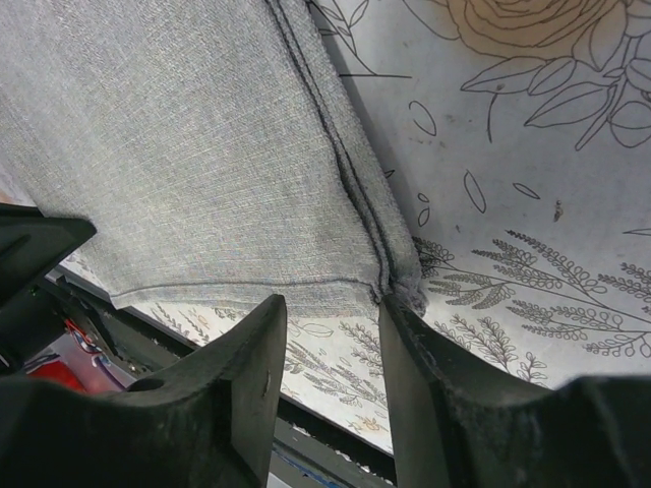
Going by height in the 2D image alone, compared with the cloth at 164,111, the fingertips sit lower.
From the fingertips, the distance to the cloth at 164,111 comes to 10 centimetres.
